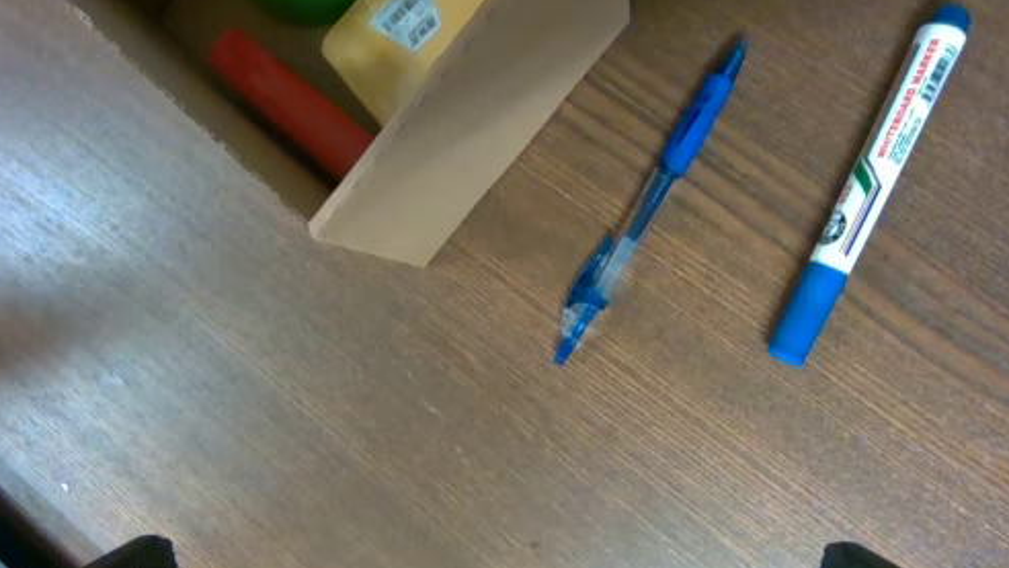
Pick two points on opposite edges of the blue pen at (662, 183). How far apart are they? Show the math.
Actual size ≈ 13.4 cm
Edges: (558, 345), (743, 59)
Size in the image = √((743 - 558)² + (345 - 59)²) = 341 px
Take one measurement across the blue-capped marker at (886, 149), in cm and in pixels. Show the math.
Actual size ≈ 14.1 cm
Edges: (785, 362), (956, 5)
Size in the image = √((956 - 785)² + (362 - 5)²) = 396 px
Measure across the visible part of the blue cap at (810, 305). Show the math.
Actual size ≈ 3.8 cm
Edges: (784, 359), (830, 267)
Size in the image = √((830 - 784)² + (359 - 267)²) = 103 px
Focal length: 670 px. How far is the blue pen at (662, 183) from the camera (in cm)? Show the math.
Distance = focal length × actual size / size in the image = 670 × 13.4 / 341 = 26.3 cm
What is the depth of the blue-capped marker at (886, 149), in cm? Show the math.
Distance = focal length × actual size / size in the image = 670 × 14.1 / 396 = 23.9 cm
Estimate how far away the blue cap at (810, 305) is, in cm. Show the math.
Distance = focal length × actual size / size in the image = 670 × 3.8 / 103 = 24.7 cm
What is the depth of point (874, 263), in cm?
25.3
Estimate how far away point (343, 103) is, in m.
0.30
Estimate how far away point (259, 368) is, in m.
0.31
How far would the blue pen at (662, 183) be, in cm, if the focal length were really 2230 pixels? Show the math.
Distance = focal length × actual size / size in the image = 2230 × 13.4 / 341 = 87.6 cm
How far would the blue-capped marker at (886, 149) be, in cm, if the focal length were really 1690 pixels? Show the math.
Distance = focal length × actual size / size in the image = 1690 × 14.1 / 396 = 60.2 cm
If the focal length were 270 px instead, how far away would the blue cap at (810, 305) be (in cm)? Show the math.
Distance = focal length × actual size / size in the image = 270 × 3.8 / 103 = 10.0 cm
